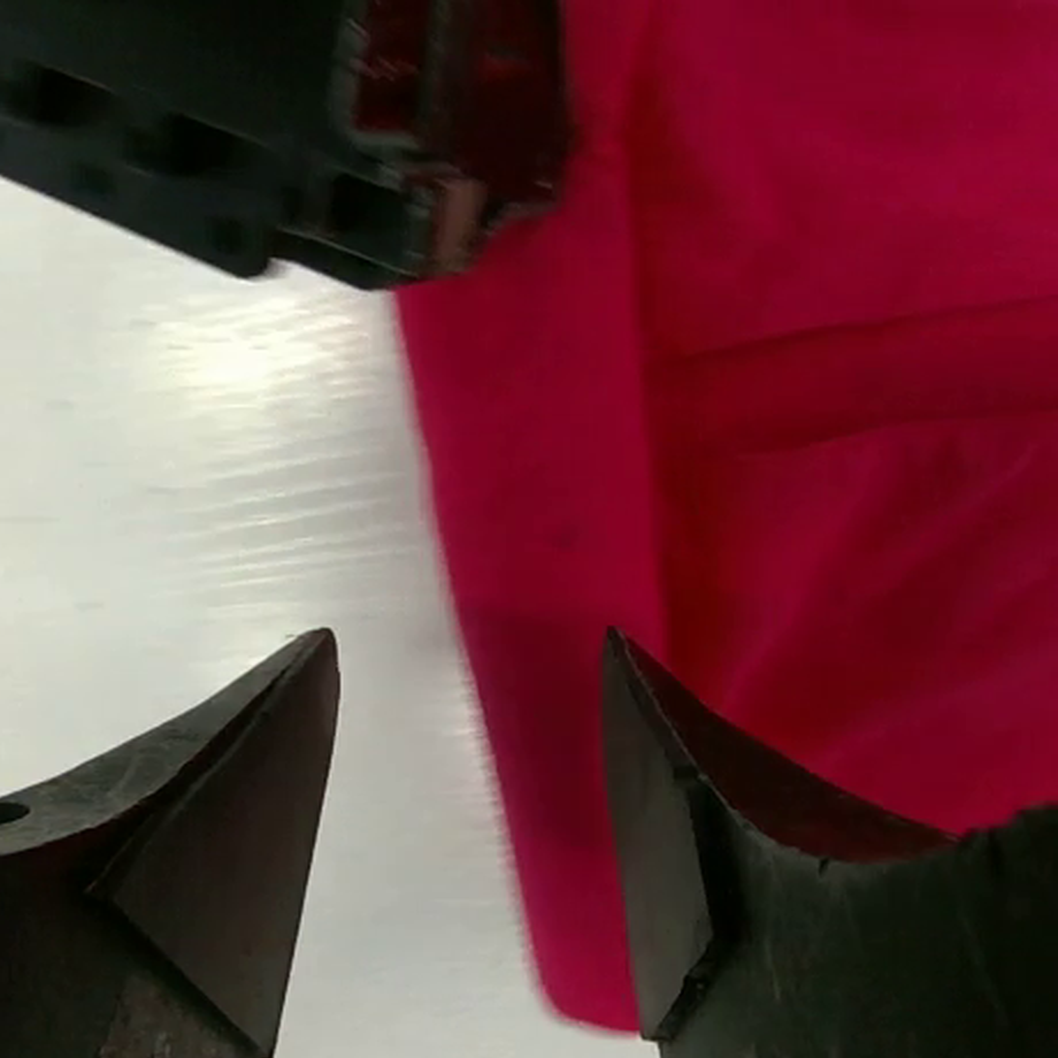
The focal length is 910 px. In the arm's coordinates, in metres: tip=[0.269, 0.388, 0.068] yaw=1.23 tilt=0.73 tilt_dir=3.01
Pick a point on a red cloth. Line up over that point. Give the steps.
Red cloth: at (829, 408)
Going straight down, the gripper lands at: (503, 613)
Offset right in the image ≈ 0.063 m
Offset up in the image ≈ 0.040 m
Image right, in the arm's axes = (cos(yaw), sin(yaw)) = (cos(1.23), sin(1.23)) = (0.334, 0.942)
Image up, in the arm's axes = (-sin(yaw), cos(yaw)) = (-0.942, 0.334)
Move = offset right × image right + offset up × image up = 0.063 × (0.334, 0.942) + 0.040 × (-0.942, 0.334) = (-0.017, 0.073) m
New position = tip + move = (0.269, 0.388) + (-0.017, 0.073) = (0.252, 0.461) m
Distance to move = √((-0.017)² + 0.073²) = 0.075 m
Lined up already (within 0.02 m)? 0.075 ≥ 0.02, so no
